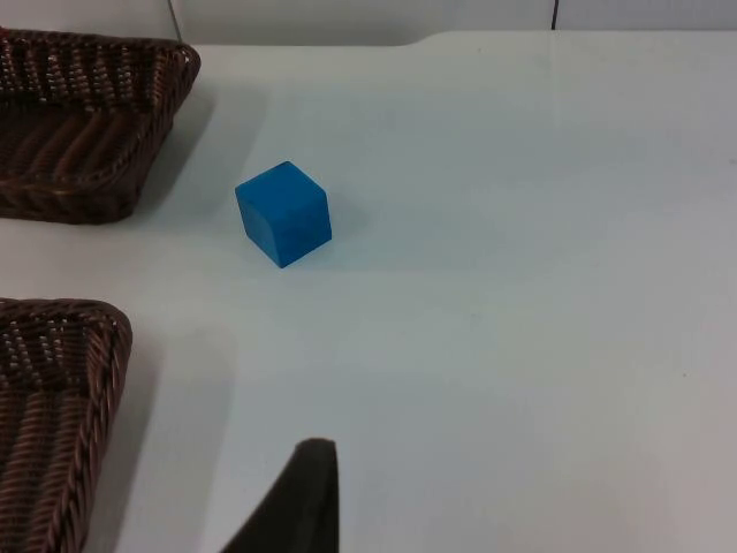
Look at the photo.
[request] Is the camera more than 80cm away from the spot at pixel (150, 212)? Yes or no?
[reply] no
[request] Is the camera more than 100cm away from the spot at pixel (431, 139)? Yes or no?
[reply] no
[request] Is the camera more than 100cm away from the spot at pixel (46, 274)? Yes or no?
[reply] no
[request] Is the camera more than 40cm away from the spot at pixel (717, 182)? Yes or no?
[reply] yes
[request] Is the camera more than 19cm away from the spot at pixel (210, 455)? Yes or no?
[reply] yes
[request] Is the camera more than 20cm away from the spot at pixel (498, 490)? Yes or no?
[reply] yes
